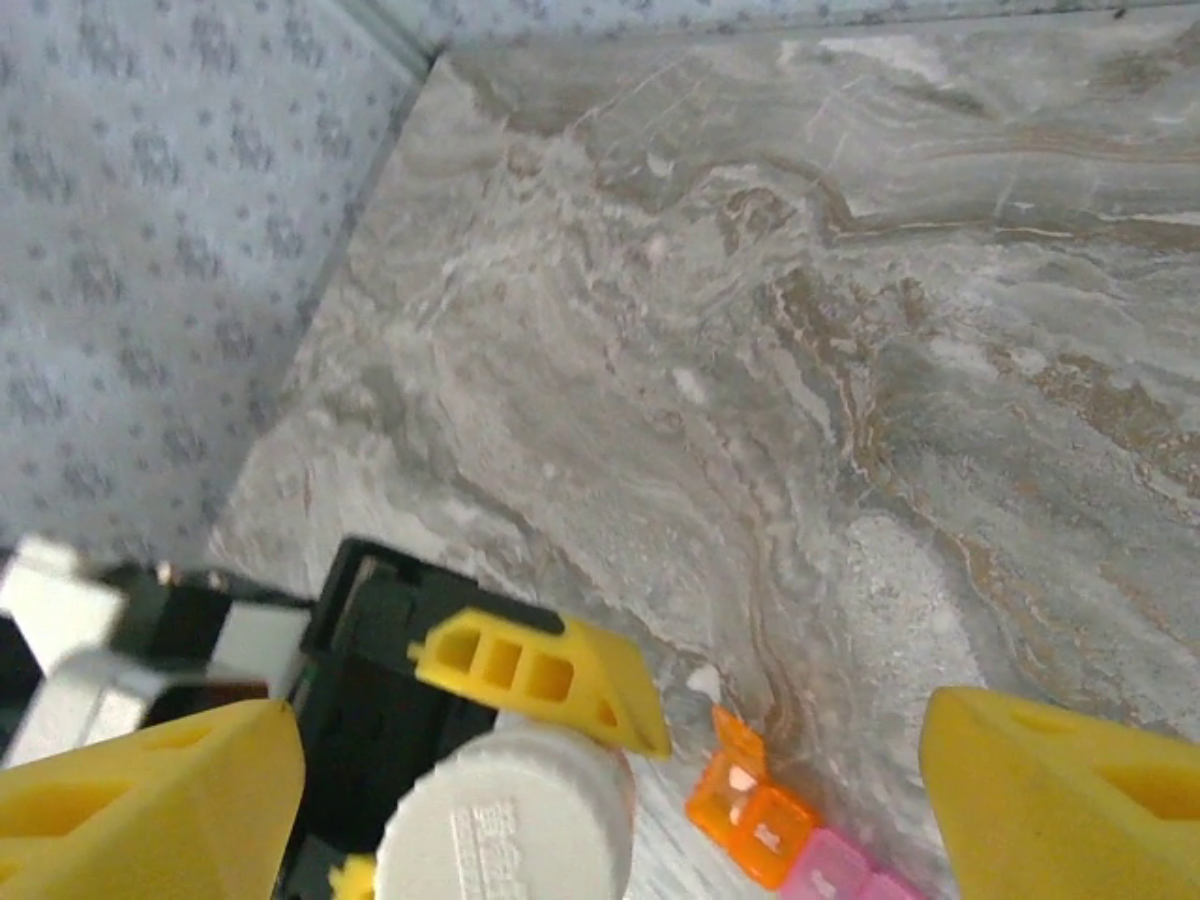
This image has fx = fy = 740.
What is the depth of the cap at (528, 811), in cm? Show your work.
Real size ~ 4.1 cm
Edge pixels: (396, 811), (630, 811)
Size in pixels = 630 - 396 = 234 px
Distance from the camera = focal length * real size / size in pixels = 740 * 4.1 / 234 = 13.0 cm
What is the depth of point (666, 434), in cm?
46.3
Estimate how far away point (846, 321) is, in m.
0.420
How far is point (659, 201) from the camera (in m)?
0.522
